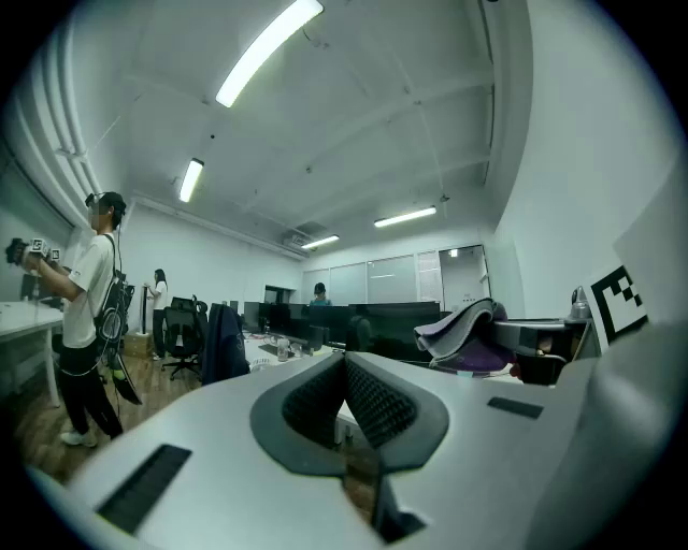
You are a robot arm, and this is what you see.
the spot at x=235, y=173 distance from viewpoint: 2.5 m
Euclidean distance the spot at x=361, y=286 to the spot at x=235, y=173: 4.0 m
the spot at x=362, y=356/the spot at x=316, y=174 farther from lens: the spot at x=316, y=174
